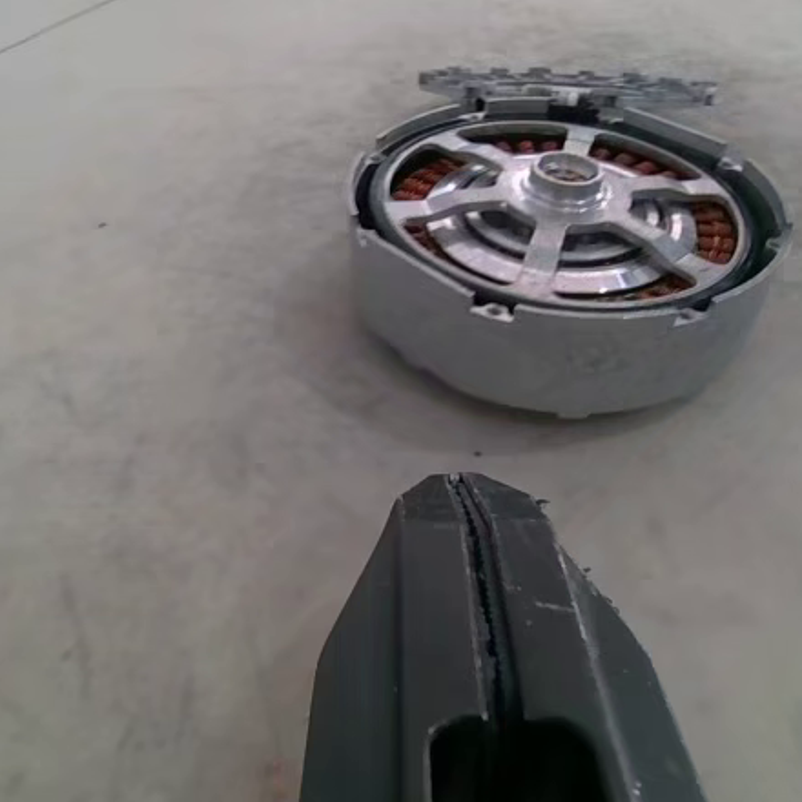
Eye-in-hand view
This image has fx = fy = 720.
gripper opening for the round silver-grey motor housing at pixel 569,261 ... 3.2 inches
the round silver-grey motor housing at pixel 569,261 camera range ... 5.5 inches
